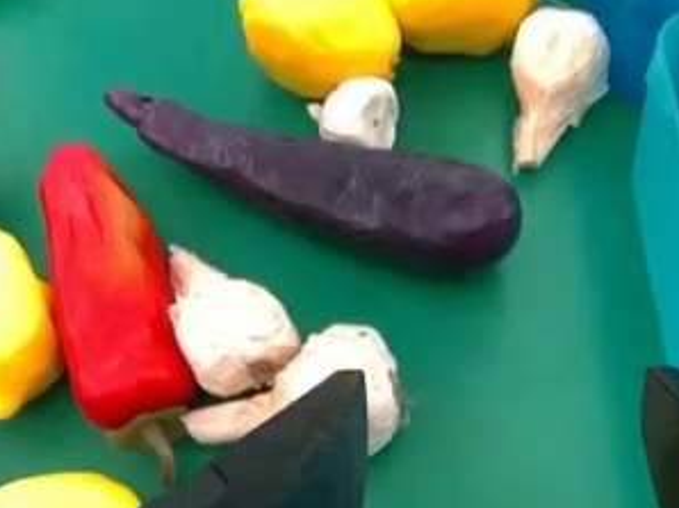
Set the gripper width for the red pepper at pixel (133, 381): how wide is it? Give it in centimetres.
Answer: 3.5cm
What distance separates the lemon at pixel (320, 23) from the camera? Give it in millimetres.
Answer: 286mm
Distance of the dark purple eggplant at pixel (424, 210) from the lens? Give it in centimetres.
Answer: 25.4cm
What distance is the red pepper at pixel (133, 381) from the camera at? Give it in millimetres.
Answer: 226mm
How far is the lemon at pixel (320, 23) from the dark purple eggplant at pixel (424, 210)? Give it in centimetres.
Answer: 9.2cm
